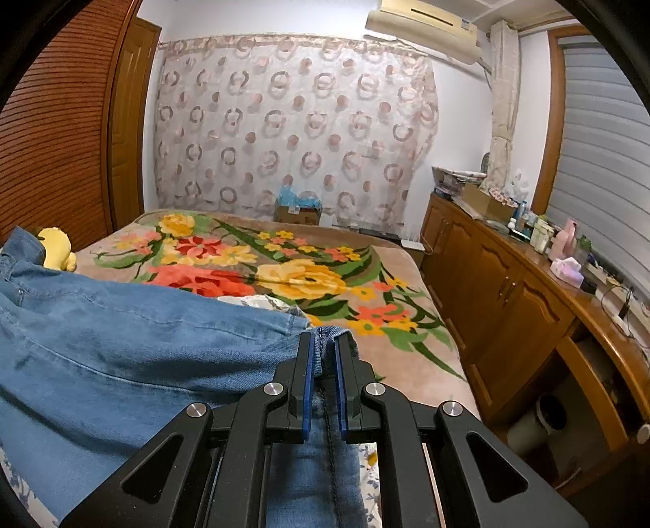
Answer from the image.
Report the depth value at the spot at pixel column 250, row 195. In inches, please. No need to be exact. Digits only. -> 69
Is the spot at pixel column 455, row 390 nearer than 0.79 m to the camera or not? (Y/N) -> Y
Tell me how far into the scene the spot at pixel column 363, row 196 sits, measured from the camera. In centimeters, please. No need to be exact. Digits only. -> 175
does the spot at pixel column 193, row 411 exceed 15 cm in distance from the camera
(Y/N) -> N
